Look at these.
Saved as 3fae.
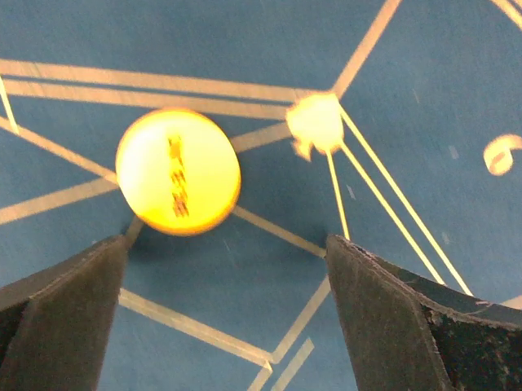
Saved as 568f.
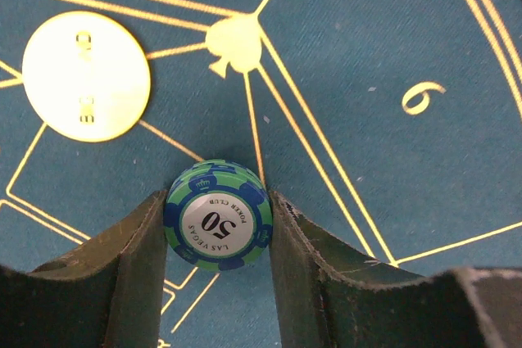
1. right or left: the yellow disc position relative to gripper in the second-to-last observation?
Left.
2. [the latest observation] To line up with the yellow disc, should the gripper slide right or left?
Left.
